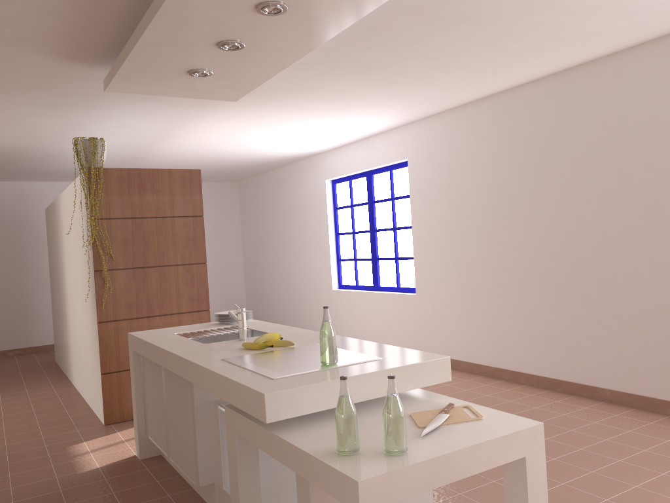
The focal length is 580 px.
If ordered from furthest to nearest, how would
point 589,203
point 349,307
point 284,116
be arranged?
1. point 349,307
2. point 284,116
3. point 589,203

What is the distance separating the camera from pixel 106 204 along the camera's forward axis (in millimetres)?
4543

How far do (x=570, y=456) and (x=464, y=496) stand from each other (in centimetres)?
81

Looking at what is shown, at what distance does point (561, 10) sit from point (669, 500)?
8.41 feet

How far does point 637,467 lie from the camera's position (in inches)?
121

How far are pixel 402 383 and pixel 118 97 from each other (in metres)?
3.32

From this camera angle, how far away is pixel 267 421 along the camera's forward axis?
75.9 inches

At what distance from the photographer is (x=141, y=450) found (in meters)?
3.69

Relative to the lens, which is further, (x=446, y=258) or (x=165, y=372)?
(x=446, y=258)

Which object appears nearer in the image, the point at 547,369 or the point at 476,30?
the point at 476,30

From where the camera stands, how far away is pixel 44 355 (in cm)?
819

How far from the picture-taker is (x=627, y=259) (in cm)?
408

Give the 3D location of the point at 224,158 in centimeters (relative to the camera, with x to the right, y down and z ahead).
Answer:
(-142, -120, 748)

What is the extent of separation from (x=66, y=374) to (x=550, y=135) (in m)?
5.66

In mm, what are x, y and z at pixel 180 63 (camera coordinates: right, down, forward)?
(-873, -1062, 3286)

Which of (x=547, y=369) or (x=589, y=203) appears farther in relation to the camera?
(x=547, y=369)

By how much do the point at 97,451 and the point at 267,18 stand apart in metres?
2.99

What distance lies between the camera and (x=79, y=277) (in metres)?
5.21

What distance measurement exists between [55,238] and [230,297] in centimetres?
373

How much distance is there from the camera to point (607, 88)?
4.13 meters

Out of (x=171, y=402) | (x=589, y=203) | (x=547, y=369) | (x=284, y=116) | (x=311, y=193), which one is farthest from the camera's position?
(x=311, y=193)

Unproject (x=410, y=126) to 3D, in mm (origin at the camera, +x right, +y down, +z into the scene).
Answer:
(785, -1301, 6026)

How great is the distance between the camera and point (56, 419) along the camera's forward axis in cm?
476
